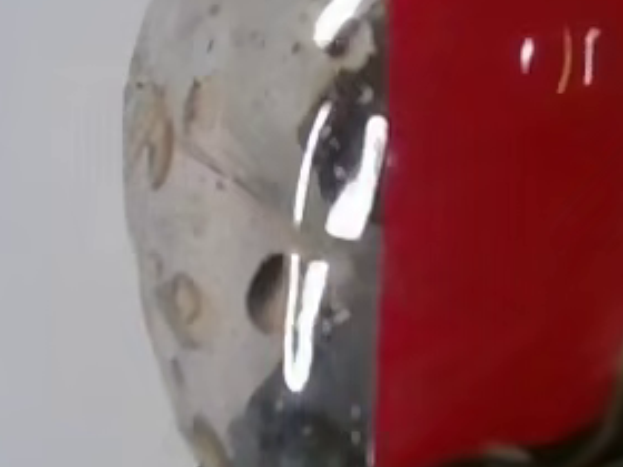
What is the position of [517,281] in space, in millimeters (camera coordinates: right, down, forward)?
(15, 3, 63)

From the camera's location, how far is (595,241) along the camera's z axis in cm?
6.3

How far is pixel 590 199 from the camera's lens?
0.205 ft

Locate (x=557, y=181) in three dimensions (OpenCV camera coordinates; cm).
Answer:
(1.8, -0.4, 6.2)

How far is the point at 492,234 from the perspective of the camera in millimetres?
63

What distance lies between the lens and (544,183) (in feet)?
0.205

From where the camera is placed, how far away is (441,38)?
6.3cm

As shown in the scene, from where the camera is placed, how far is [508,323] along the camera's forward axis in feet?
0.208

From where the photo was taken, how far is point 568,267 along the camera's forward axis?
63 millimetres

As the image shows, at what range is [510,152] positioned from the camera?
63mm

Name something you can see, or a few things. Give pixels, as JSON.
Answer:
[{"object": "red label strip", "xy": [519, 63]}]
